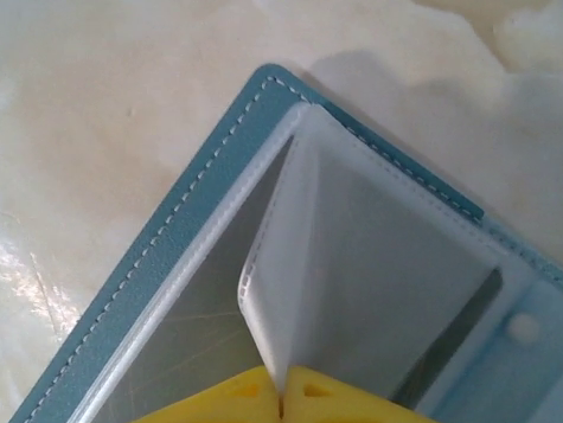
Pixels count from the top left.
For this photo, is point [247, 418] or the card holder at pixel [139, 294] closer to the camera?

Point [247, 418].

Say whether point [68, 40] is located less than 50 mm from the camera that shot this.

No.

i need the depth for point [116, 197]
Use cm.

About 11 cm.

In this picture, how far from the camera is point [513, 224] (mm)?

About 105 mm.

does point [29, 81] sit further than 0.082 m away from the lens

Yes.

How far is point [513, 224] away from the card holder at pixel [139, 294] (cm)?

About 9 cm.

